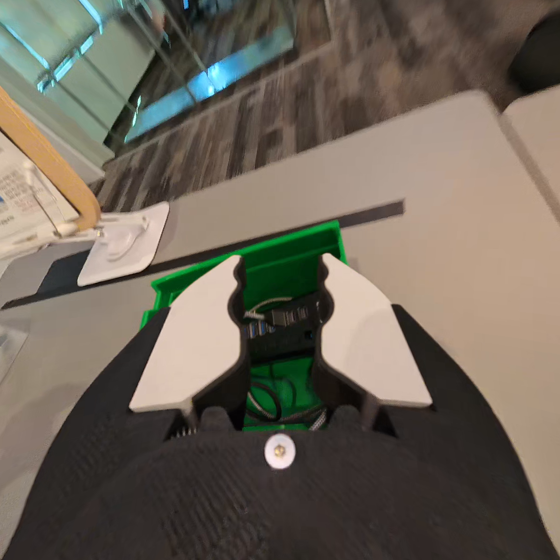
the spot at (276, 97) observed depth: 205 cm
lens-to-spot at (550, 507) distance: 17 cm
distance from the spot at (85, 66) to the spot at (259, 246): 496 cm
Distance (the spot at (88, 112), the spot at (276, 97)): 269 cm
